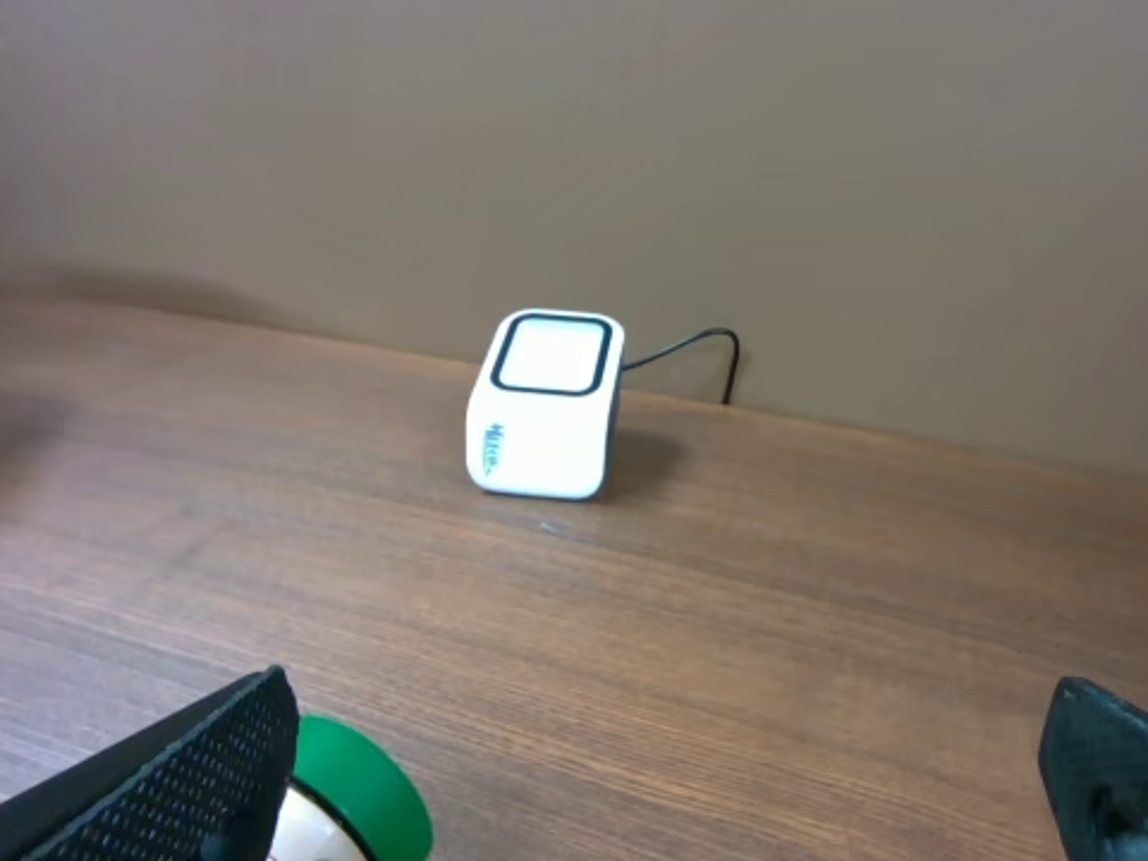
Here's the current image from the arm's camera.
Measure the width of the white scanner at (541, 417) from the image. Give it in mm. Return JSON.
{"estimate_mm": 92}
